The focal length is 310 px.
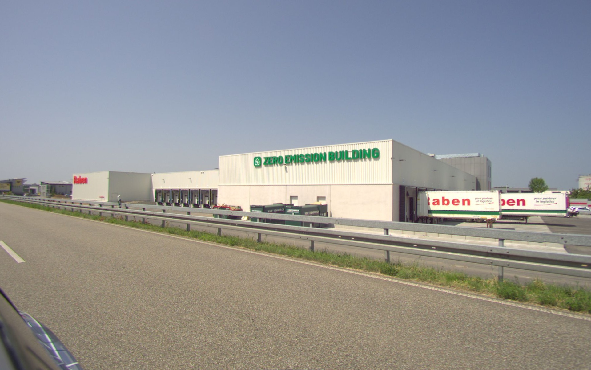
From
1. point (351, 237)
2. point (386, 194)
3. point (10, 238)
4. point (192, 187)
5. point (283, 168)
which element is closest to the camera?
point (10, 238)

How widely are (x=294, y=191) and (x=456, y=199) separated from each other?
55.1 feet

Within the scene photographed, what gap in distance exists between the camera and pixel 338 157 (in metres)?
32.1

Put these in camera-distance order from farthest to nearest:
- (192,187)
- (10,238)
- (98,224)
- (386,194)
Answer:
(192,187) → (386,194) → (98,224) → (10,238)

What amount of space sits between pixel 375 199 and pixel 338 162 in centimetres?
548

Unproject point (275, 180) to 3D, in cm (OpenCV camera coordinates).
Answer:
(-189, -44, 3721)

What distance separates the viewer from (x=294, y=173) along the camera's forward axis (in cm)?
3549

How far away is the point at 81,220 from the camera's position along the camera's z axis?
52.8 feet

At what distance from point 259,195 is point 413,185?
59.6 feet

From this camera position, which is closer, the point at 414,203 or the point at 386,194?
the point at 386,194

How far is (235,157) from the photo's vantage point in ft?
137

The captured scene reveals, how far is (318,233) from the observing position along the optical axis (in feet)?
92.8

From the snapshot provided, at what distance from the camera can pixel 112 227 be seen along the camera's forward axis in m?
12.8

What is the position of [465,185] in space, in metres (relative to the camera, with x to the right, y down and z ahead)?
(35.61, 0.30, 62.78)

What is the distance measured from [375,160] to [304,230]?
9.44 metres

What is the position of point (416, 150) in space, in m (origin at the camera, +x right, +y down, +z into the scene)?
(14.37, -3.71, 35.13)

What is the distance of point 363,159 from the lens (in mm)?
30329

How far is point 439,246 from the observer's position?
70.3ft

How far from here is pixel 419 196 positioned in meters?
32.8

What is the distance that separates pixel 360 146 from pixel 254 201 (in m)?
15.4

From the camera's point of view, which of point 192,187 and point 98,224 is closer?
point 98,224

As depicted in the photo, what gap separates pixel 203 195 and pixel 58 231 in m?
61.2

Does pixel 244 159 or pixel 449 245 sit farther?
pixel 244 159
